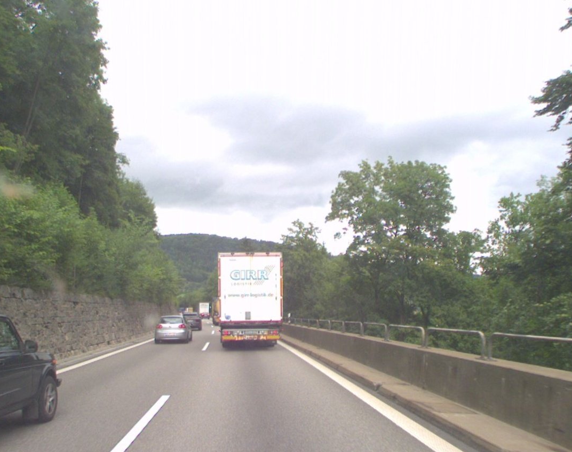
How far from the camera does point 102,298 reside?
24.6 metres

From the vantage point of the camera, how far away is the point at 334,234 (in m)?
36.4

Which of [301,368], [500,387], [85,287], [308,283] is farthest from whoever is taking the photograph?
[308,283]

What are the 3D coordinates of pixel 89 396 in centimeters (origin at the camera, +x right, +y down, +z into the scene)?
(-364, 308, 889)

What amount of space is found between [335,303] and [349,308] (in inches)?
83.0

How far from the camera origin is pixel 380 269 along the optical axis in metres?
33.6

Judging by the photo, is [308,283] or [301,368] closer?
[301,368]

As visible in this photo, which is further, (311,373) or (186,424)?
(311,373)

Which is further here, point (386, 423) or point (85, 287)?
point (85, 287)

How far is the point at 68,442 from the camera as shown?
222 inches

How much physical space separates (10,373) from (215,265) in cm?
1416

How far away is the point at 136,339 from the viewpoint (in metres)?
29.4

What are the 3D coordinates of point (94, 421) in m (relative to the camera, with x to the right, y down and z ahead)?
(-2.76, 2.75, 6.87)

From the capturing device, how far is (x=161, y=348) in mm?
21632

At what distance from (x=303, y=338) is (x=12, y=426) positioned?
782 inches

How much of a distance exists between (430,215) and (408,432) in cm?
2659

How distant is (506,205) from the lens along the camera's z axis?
137 feet

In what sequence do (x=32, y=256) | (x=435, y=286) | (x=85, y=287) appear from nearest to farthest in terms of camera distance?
1. (x=32, y=256)
2. (x=85, y=287)
3. (x=435, y=286)

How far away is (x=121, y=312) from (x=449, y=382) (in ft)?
75.8

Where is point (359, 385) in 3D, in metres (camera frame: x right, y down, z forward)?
(1.50, 3.26, 10.56)

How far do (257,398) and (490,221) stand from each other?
37.2 m

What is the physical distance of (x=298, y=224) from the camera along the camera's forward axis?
181 feet

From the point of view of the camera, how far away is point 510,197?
4145 cm
